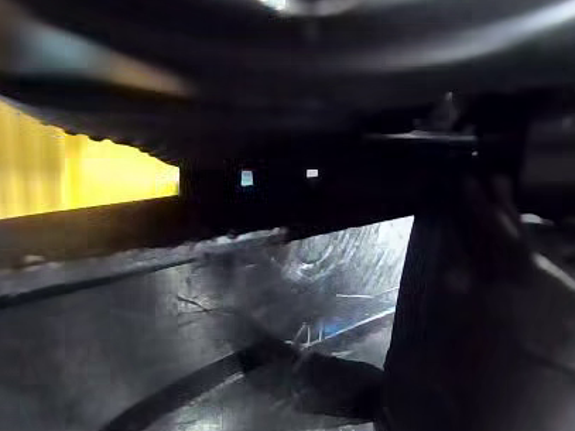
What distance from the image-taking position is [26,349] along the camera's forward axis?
2.96 inches

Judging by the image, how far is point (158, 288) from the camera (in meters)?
0.080

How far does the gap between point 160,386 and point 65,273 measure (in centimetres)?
3.2

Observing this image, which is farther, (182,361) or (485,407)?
(182,361)

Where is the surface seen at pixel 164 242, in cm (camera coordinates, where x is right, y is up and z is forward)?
(-2.2, -0.5, 7.6)

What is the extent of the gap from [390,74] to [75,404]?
81mm

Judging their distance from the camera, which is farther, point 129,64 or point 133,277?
point 133,277

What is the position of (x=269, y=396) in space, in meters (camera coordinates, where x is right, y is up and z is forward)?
(-0.004, -0.042, 0.096)

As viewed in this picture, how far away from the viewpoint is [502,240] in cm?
5.0

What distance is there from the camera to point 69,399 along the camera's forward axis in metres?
0.080

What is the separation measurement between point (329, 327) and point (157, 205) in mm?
46

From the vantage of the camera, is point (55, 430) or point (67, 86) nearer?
point (67, 86)

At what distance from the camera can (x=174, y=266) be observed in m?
0.078

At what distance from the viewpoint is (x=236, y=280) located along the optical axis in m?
0.084

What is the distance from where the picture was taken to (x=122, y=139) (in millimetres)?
69

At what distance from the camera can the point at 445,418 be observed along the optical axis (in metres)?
0.061

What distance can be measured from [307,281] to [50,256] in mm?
47

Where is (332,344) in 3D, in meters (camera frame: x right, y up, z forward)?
(0.011, -0.031, 0.098)

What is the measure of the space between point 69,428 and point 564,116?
0.099 m

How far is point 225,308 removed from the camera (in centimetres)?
8.5

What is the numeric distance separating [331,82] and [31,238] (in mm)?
61
